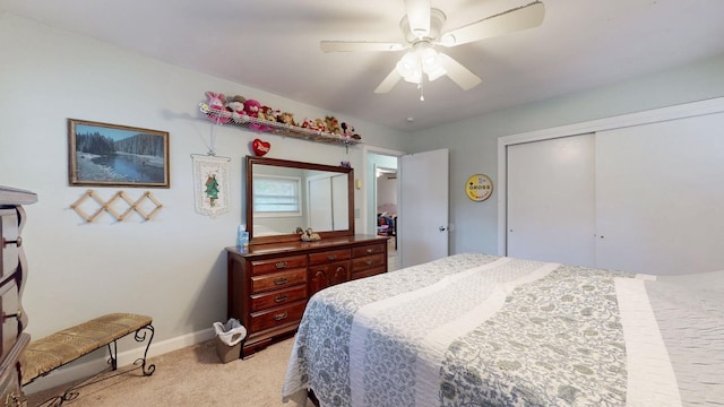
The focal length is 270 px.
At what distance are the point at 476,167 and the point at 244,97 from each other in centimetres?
287

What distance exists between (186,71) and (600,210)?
161 inches

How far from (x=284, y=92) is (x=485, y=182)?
8.66ft

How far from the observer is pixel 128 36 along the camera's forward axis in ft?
6.12

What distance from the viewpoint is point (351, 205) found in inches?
136

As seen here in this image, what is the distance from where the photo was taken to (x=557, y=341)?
0.92 meters

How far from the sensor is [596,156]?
2.68 meters

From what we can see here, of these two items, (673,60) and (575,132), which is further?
(575,132)

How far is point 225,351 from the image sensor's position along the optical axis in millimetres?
2020

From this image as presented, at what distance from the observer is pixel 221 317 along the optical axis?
8.11ft

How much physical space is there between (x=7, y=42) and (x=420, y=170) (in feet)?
12.8

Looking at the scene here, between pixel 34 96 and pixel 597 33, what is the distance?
3.75 m

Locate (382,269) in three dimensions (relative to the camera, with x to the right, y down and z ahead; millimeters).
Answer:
(246, 777, 3137)

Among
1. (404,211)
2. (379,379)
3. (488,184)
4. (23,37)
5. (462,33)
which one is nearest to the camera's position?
(379,379)

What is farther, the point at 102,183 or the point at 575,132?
the point at 575,132

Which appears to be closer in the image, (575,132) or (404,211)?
(575,132)

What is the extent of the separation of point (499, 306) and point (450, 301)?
211mm

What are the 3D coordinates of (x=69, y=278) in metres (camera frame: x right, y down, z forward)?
(-2.01, 0.52, 1.83)

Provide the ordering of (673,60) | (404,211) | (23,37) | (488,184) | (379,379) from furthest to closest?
(404,211) → (488,184) → (673,60) → (23,37) → (379,379)

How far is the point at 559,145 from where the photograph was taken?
296cm

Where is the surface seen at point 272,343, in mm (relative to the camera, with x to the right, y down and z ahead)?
(-775, 1204, 2303)

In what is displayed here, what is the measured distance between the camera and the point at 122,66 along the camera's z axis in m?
2.02

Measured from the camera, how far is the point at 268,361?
6.82ft
